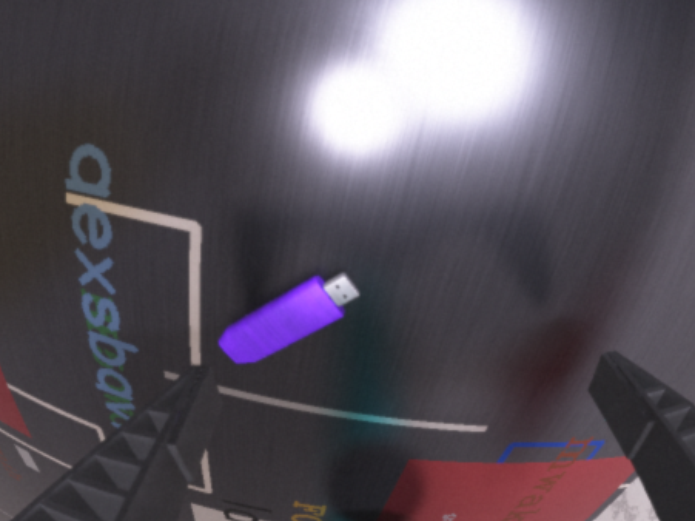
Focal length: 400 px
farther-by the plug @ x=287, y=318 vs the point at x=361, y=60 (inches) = 1
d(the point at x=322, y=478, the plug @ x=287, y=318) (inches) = 4
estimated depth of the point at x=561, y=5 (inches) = 3
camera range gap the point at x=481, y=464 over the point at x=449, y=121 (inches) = 2
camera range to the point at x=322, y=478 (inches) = 6
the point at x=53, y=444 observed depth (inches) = 7
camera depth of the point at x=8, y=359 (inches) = 6
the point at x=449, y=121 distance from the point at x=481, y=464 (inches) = 5
